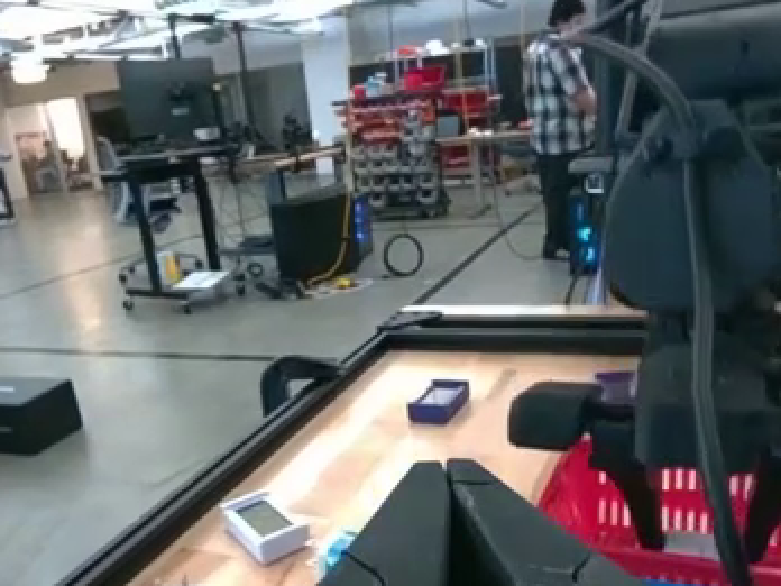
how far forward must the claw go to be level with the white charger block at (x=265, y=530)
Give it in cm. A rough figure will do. 29cm
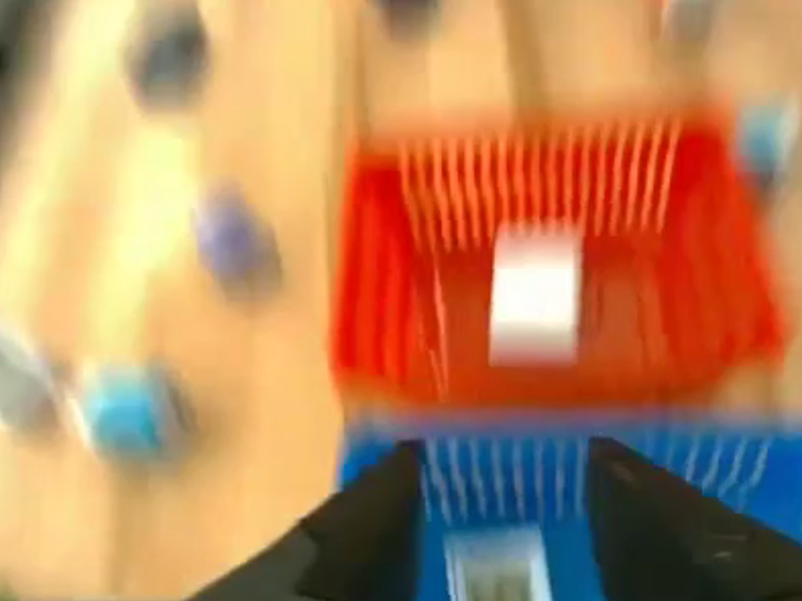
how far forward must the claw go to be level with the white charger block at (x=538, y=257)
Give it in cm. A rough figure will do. 17cm
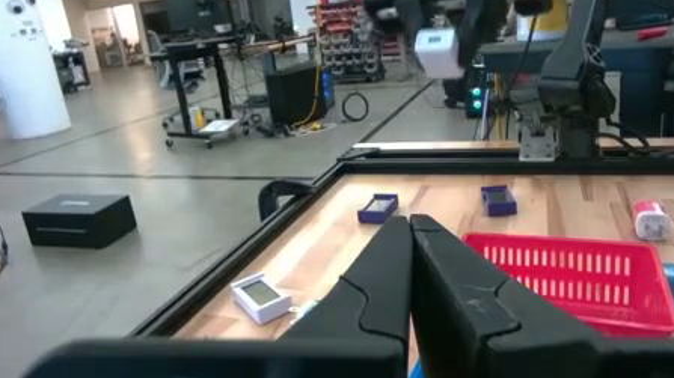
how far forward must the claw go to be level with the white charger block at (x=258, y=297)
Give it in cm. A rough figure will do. 29cm
